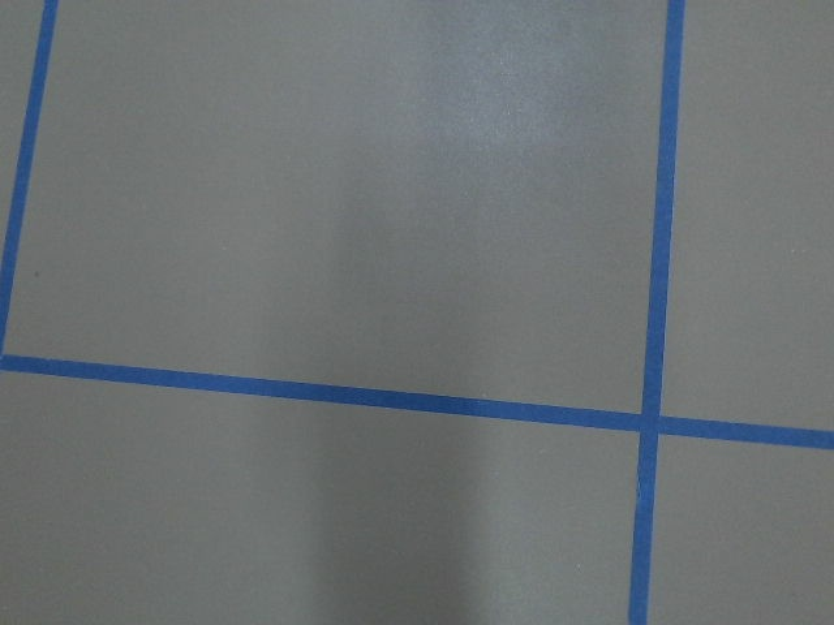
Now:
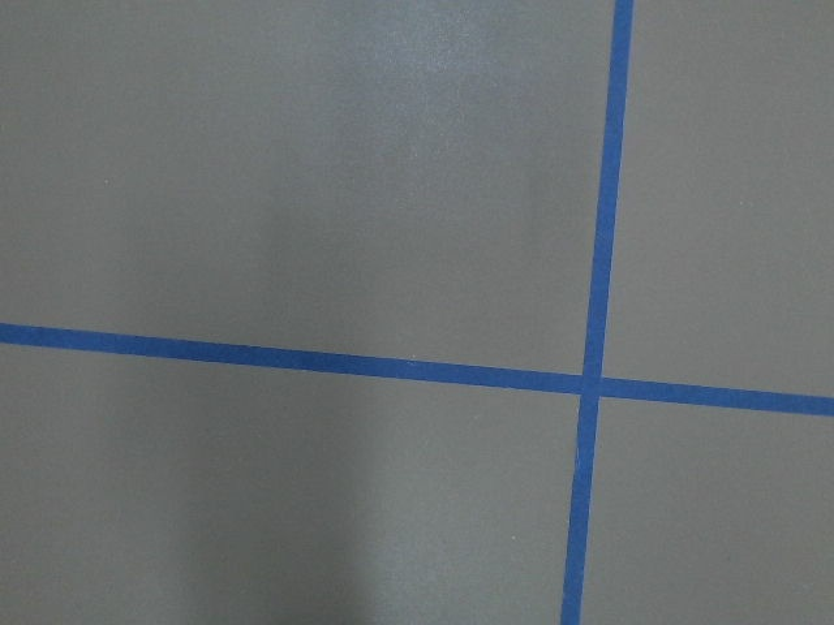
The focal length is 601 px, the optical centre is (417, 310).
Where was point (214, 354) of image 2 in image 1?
[310, 393]
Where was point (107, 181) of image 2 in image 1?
[224, 247]
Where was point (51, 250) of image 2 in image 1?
[179, 305]
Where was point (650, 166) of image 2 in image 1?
[701, 219]
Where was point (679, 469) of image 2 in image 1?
[739, 504]
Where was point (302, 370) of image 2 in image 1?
[386, 407]
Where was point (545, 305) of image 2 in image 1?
[604, 348]
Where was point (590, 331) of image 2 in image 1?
[648, 372]
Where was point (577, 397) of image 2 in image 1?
[638, 435]
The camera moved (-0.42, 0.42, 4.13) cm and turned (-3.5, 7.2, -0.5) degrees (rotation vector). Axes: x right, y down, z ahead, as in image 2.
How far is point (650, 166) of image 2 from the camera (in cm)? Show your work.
Match in image 1: (701, 219)
Lens distortion: small
Corrected for the turn = (701, 219) rotated by (3.5, -7.2, 0.5) degrees = (617, 189)
Disparity in x = 617 - 650 = -33 px
Pixels from centre = 617 - 417 = 200 px
Depth = (focal length * move right - pixels from centre * move ahead) / disparity = (601 * (-0.42) - 200 * 4.13) / (-33) = (-252.42 - 826) / (-33) = -1078.42 / (-33) = 32.7 cm
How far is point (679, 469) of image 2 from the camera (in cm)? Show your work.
Match in image 1: (739, 504)
Lens distortion: small
Corrected for the turn = (739, 504) rotated by (3.5, -7.2, 0.5) degrees = (642, 457)
Disparity in x = 642 - 679 = -37 px
Pixels from centre = 642 - 417 = 225 px
Depth = (focal length * move right - pixels from centre * move ahead) / disparity = (601 * (-0.42) - 225 * 4.13) / (-37) = (-252.42 - 929.25) / (-37) = -1181.67 / (-37) = 31.9 cm
